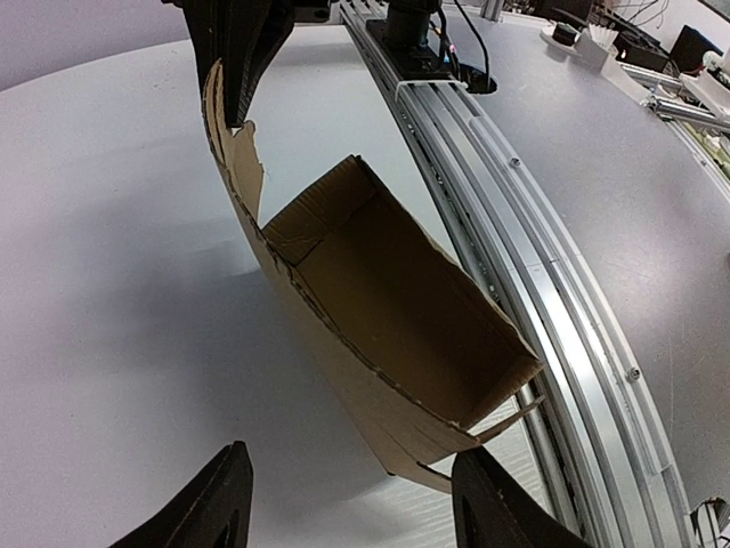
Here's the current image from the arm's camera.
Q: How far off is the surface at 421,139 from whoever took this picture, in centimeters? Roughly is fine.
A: 41 cm
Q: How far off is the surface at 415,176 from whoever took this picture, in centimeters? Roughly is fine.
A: 38 cm
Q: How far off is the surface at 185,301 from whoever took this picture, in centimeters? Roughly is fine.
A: 28 cm
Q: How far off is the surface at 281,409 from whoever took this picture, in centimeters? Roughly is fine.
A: 24 cm
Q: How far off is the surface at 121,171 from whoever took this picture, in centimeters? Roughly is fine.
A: 36 cm
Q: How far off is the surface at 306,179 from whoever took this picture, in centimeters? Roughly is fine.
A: 36 cm
